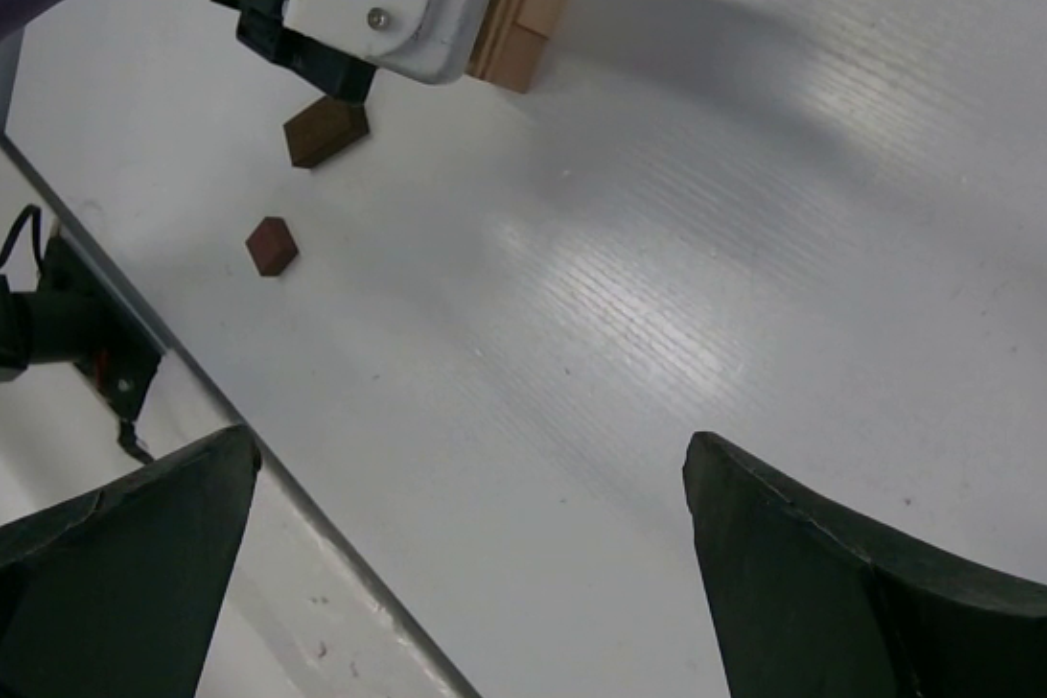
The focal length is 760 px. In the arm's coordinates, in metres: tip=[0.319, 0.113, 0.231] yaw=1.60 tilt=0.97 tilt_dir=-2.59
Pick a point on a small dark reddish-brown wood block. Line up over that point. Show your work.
Small dark reddish-brown wood block: pixel (273, 248)
Going straight down, the gripper lands at: (784, 362)
Error right in the image ≈ -0.326 m
Error up in the image ≈ 0.058 m
Image right, in the arm's axes = (cos(yaw), sin(yaw)) = (cos(1.60), sin(1.60)) = (-0.029, 1.000)
Image up, in the arm's axes = (-sin(yaw), cos(yaw)) = (-1.000, -0.029)
Move = error right * image right + error up * image up = -0.326 * (-0.029, 1.000) + 0.058 * (-1.000, -0.029) = (-0.049, -0.328) m
New position = tip + move = (0.319, 0.113) + (-0.049, -0.328) = (0.270, -0.215) m
Distance to move = sqrt((-0.049)^2 + (-0.328)^2) = 0.332 m
Lined up before the move (within 0.02 m)? 0.332 >= 0.02, so no
